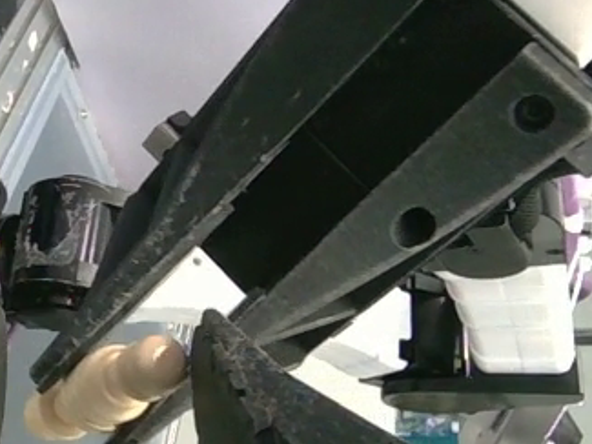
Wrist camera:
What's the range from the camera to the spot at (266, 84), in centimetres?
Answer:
Roughly 17.7 cm.
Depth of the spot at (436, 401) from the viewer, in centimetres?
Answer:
The camera is 55.1 cm from the spot at (436, 401).
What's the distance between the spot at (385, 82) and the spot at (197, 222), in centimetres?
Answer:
5.7 cm
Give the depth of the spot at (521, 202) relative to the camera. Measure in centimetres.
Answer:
Looks like 32.0 cm.
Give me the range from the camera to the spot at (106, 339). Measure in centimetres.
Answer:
Around 16.2 cm.
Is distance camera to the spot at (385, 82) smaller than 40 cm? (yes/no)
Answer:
Yes
